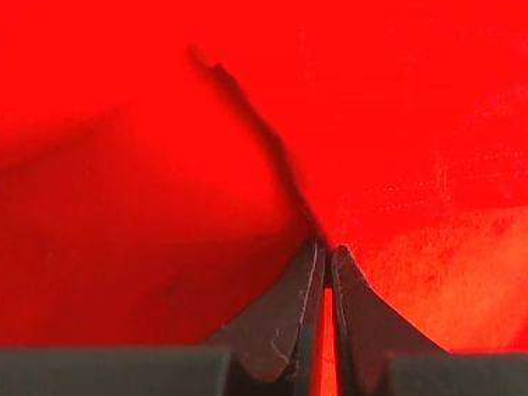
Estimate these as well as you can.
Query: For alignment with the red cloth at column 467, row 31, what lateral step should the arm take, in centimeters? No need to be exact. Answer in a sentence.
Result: The horizontal offset in the image from the tool tip to the red cloth is 4 cm right.
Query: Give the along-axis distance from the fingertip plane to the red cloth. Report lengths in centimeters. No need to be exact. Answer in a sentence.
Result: To be level with the red cloth, the gripper must still advance 5 cm.
